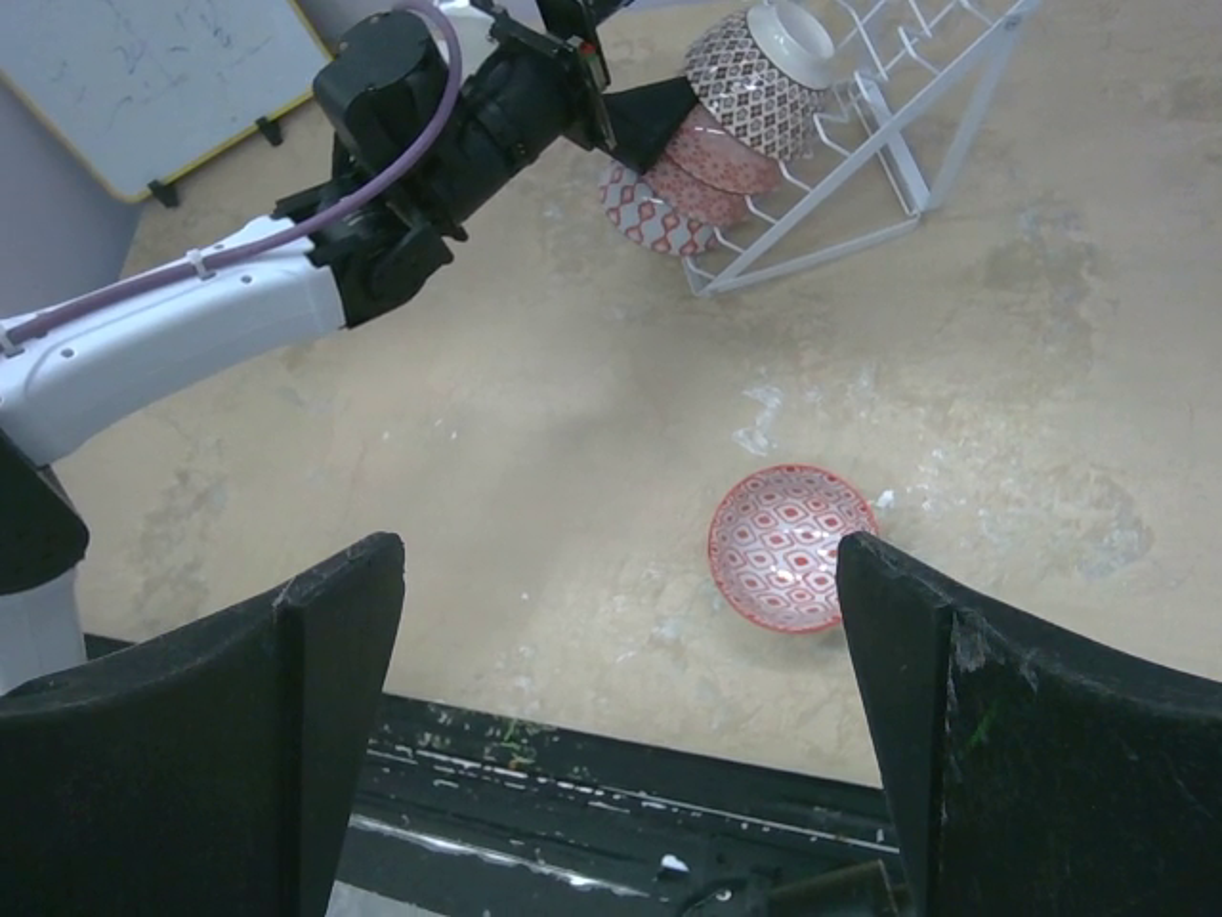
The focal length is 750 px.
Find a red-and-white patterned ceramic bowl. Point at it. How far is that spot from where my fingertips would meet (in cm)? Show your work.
Where the fingertips would meet: pixel (618, 548), depth: about 15.0 cm
Red-and-white patterned ceramic bowl: pixel (778, 526), depth: about 55.6 cm
Forward = object depth - fingertip depth = 55.6 - 15.0 = 40.6 cm
Right of the fingertips: about 11.5 cm
Down from the fingertips: about 2.7 cm
Straight-line distance = sqrt(forward^2 + right^2 + down^2) = sqrt(40.6^2 + 11.5^2 + 2.7^2) = 42.3 cm
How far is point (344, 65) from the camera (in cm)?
39.1
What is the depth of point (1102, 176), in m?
0.588
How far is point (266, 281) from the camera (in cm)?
40.5
